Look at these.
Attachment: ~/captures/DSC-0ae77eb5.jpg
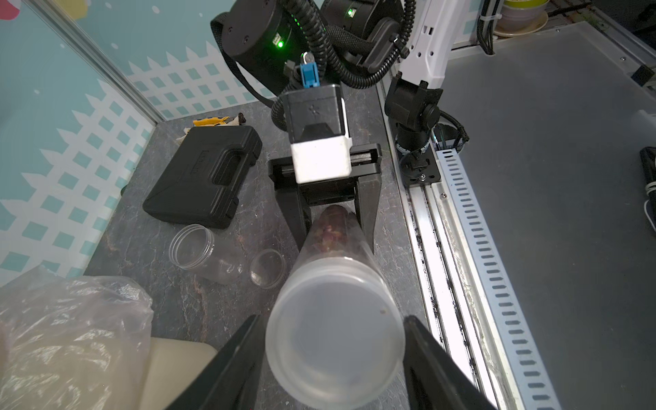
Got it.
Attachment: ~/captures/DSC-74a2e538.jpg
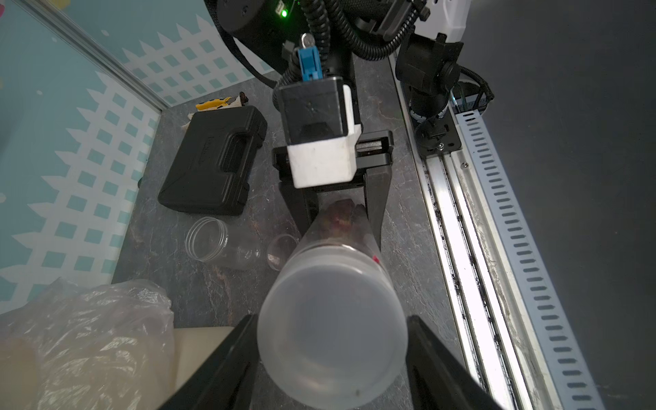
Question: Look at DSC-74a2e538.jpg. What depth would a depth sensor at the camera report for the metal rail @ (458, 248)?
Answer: 352 millimeters

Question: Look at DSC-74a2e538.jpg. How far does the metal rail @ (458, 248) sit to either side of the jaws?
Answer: 194 millimeters right

